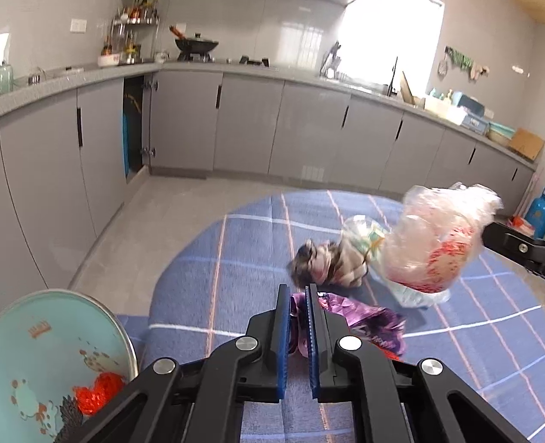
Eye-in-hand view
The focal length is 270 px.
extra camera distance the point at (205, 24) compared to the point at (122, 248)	51.2 cm
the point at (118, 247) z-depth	112.7 cm
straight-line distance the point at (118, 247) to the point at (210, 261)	107.8 cm
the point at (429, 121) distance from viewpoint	163.3 cm
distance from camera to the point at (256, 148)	173.3 cm
